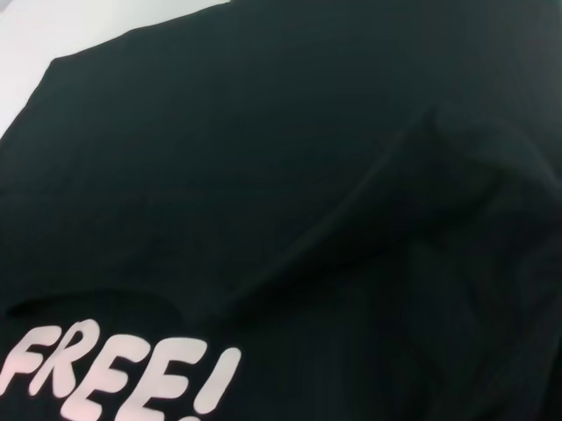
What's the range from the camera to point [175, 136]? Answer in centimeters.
42.7 centimeters
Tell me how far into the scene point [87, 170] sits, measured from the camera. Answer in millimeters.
454 millimeters
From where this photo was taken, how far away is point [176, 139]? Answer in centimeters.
42.3 centimeters
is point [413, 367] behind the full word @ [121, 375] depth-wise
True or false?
False
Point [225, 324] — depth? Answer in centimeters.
29.4 centimeters
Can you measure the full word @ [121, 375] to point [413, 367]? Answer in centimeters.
16.5 centimeters
